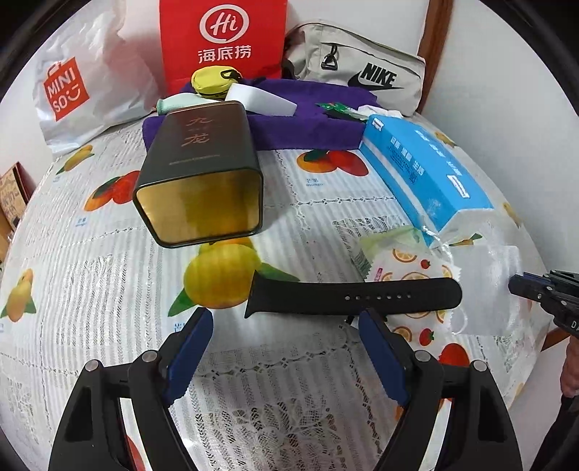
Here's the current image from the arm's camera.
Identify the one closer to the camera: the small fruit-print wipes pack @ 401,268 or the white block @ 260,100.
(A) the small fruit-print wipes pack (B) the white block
A

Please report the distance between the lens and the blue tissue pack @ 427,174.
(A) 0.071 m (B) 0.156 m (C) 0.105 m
B

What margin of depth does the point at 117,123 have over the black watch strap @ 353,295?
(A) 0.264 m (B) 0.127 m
B

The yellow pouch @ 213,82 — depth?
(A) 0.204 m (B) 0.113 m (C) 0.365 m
A

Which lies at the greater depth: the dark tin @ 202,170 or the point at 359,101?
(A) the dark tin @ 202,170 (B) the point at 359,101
B

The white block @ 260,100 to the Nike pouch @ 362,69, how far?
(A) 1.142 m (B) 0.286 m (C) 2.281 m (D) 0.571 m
B

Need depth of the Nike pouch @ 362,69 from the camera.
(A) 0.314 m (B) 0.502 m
A

